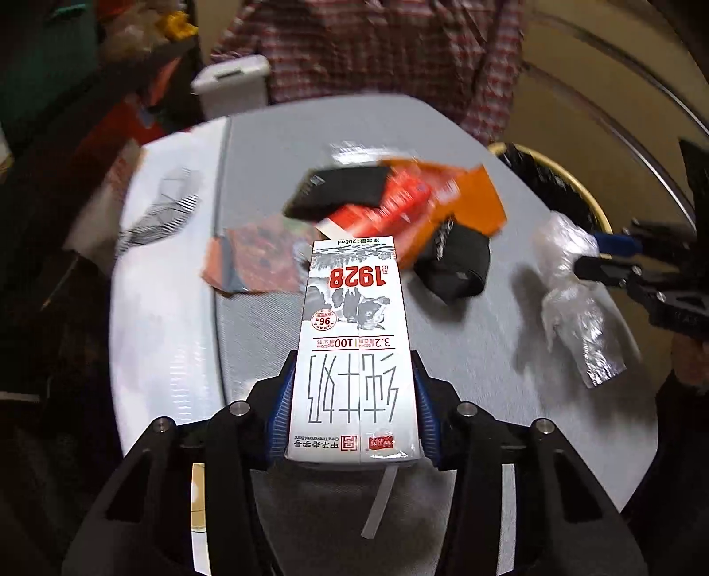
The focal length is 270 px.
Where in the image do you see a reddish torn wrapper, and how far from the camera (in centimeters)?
(253, 262), 20.0 centimeters

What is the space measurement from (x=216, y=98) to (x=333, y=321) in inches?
26.14

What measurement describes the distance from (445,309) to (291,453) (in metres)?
0.149

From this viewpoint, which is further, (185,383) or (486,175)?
(486,175)

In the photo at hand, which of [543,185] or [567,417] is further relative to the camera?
[543,185]

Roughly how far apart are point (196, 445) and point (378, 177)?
224 millimetres

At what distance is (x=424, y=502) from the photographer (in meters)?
0.122

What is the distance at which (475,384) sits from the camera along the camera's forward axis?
163mm

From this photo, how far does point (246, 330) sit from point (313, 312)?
0.077 m

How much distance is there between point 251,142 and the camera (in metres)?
0.294

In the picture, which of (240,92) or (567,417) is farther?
(240,92)

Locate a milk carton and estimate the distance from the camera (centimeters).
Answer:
(355, 336), 11.0 centimeters

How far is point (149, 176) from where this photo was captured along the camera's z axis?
24.8cm

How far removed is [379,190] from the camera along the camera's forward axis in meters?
0.208

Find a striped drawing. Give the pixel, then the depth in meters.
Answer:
(163, 213), 0.220 meters

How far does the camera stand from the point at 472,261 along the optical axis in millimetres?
143

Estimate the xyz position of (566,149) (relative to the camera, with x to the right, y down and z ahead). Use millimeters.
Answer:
(496, -325, 432)

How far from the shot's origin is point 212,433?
0.207 feet

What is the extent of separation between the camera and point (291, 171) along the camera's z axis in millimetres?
263

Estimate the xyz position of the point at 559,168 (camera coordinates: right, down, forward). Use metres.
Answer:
(0.417, -0.245, 0.402)
